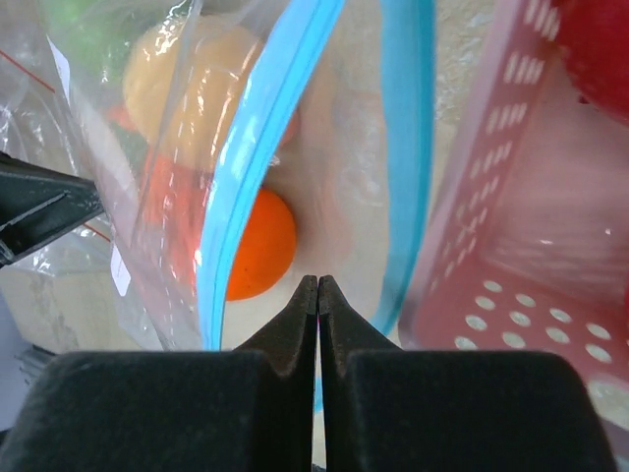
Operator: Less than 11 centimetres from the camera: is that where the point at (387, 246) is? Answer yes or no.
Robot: no
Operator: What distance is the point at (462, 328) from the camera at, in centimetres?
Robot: 15.0 centimetres
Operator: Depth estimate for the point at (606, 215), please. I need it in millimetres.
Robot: 162 millimetres
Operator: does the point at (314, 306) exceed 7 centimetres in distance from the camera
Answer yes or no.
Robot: yes
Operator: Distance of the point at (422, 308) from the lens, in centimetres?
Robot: 13.9 centimetres
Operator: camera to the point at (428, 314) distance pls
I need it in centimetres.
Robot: 14.5 centimetres
